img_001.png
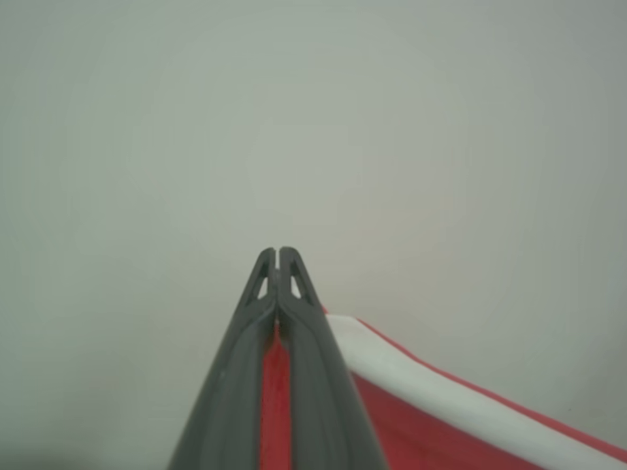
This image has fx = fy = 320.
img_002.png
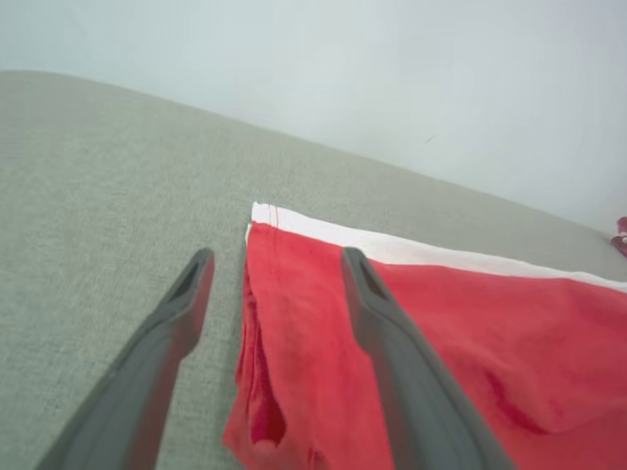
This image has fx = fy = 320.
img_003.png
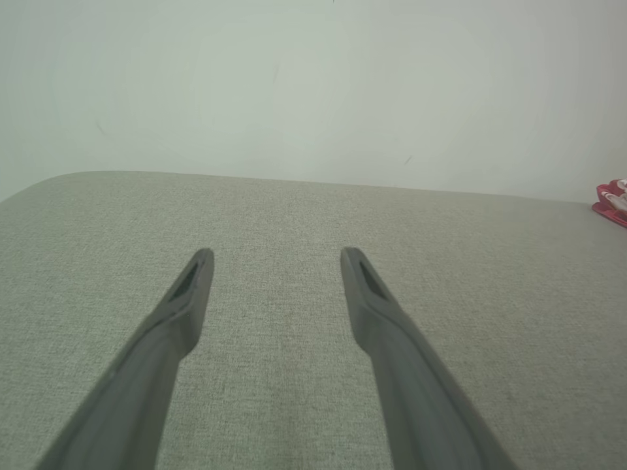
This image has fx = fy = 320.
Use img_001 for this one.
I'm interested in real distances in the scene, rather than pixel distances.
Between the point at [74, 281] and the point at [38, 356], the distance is 106 millimetres.
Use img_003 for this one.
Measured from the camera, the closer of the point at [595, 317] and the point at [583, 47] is the point at [595, 317].
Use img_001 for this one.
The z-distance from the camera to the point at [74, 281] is 304 millimetres.
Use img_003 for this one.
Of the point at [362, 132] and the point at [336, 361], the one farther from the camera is the point at [362, 132].
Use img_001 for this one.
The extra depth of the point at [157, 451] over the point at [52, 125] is 155 millimetres.
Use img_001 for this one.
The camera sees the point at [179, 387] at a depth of 399 millimetres.
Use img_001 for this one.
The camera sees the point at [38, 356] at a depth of 309 millimetres.
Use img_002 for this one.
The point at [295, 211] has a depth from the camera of 254 millimetres.
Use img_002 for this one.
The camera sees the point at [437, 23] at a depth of 473 millimetres.
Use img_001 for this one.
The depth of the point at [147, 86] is 313 millimetres.
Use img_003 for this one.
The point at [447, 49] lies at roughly 573 millimetres from the camera.
